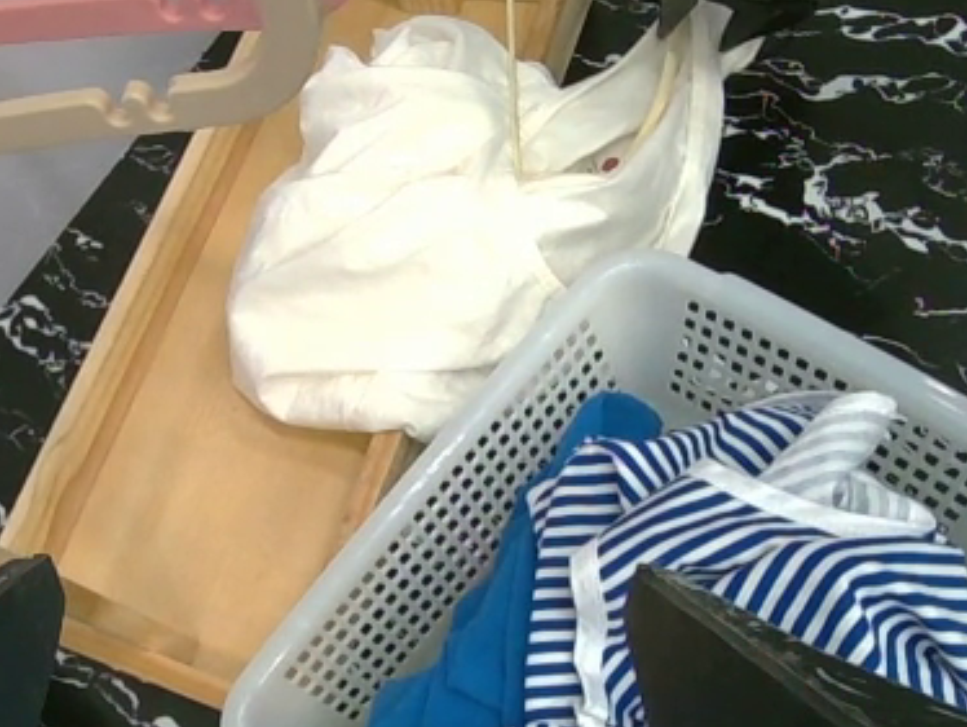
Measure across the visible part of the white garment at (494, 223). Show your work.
True size ≈ 27.8 cm
Edge pixels: (255, 232), (702, 216)
Apparent size = √((702 - 255)² + (232 - 216)²) = 447 px
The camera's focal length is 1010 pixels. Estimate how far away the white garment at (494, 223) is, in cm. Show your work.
Distance = focal length × true size / apparent size = 1010 × 27.8 / 447 = 62.8 cm
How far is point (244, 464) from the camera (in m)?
0.669
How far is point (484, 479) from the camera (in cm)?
54.0
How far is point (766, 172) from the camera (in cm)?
64.2
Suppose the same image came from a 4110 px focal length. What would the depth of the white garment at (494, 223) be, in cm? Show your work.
Distance = focal length × true size / apparent size = 4110 × 27.8 / 447 = 255.6 cm
